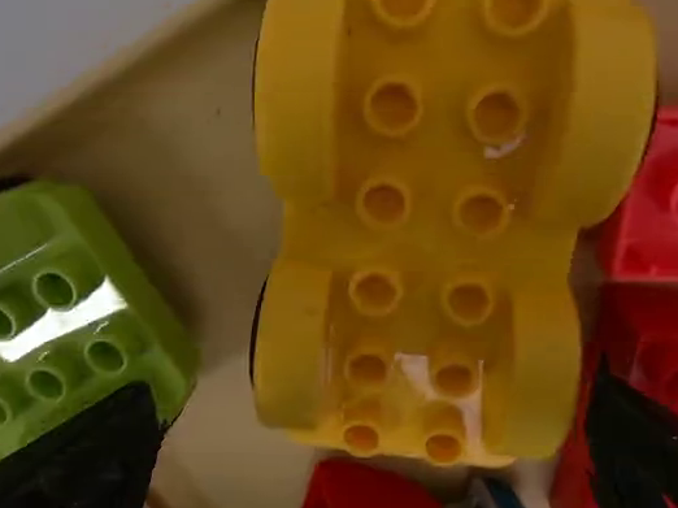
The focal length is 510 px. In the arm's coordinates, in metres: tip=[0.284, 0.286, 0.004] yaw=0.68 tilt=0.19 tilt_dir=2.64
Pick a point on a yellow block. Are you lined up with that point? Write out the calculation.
Yellow block: pixel (455, 94)
Going straight down, the gripper lands at: (372, 406)
Error right in the image: about 0.013 m
Error up in the image: about 0.056 m
Image right, in the arm's axes = (cos(yaw), sin(yaw)) = (cos(0.68), sin(0.68)) = (0.778, 0.629)
Image up, in the arm's axes = (-sin(yaw), cos(yaw)) = (-0.629, 0.778)
Move = error right * image right + error up * image up = 0.013 * (0.778, 0.629) + 0.056 * (-0.629, 0.778) = (-0.025, 0.052) m
Target = tip + move = (0.284, 0.286) + (-0.025, 0.052) = (0.259, 0.338) m
Distance to move = sqrt((-0.025)^2 + 0.052^2) = 0.058 m
Lined up (within 0.02 m)? 0.058 >= 0.02, so no
